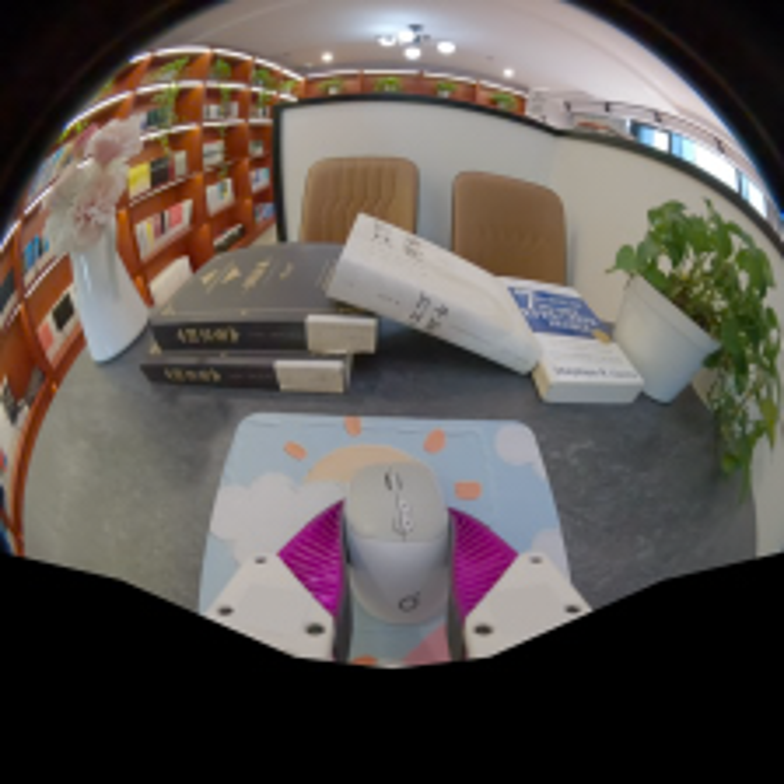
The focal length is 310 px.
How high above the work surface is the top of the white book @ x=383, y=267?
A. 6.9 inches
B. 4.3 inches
B
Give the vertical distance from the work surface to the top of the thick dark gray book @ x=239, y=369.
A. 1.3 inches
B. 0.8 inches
A
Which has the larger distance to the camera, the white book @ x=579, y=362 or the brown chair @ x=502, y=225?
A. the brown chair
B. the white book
A
